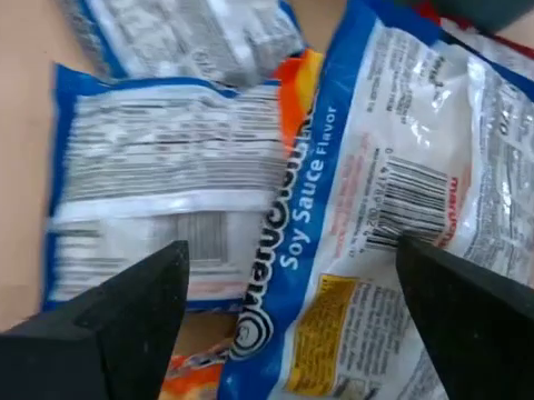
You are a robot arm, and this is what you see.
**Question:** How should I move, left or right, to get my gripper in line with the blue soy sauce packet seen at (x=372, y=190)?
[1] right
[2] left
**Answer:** [1] right

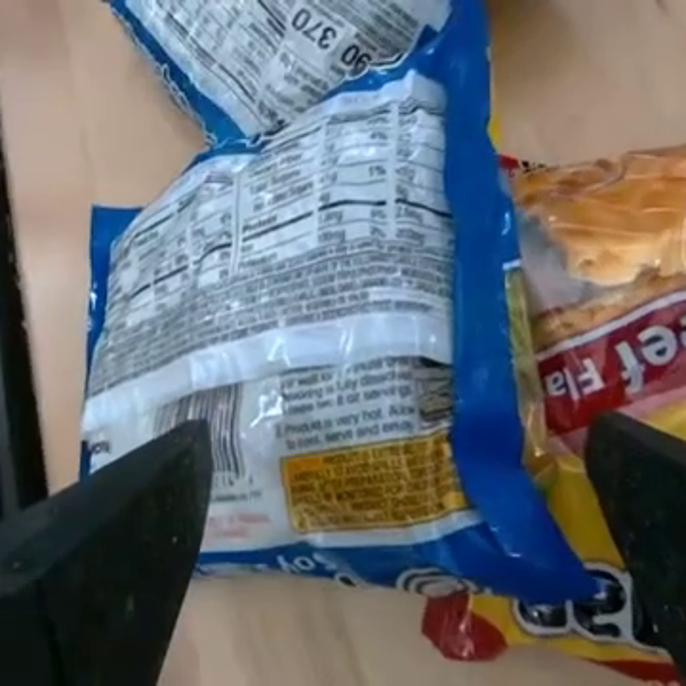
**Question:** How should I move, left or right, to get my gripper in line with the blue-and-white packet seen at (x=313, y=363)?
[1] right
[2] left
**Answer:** [2] left

